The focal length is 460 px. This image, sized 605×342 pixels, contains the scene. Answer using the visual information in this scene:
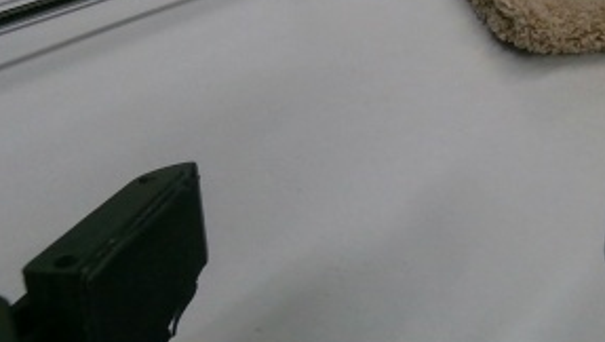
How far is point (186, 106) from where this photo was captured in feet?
0.58

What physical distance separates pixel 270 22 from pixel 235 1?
2.2 cm

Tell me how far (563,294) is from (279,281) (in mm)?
87

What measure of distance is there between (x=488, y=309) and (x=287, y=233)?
65 mm

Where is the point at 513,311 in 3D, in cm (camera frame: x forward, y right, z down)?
(13.1, 6.3, 4.2)

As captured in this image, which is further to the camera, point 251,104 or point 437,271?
point 251,104

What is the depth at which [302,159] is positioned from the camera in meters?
0.16

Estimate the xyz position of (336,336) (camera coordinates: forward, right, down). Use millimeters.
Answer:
(129, 10, 46)

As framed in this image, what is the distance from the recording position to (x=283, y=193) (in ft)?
0.51

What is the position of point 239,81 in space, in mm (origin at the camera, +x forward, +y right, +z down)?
(184, -24, -35)

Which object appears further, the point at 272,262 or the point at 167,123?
the point at 167,123

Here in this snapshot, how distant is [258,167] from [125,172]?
44 millimetres

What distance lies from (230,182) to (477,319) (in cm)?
8.9

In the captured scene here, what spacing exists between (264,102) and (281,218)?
0.165 feet

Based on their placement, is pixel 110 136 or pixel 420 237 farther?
pixel 110 136

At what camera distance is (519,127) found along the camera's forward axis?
169 millimetres

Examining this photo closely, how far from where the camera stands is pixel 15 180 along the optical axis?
0.16 meters

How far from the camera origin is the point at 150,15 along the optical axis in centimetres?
20.6

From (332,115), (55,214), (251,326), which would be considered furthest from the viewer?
(332,115)

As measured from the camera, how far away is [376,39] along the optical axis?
0.20 metres

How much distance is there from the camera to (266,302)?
13.5 centimetres

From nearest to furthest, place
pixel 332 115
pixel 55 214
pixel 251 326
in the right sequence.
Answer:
1. pixel 251 326
2. pixel 55 214
3. pixel 332 115

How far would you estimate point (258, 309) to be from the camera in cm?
13.4
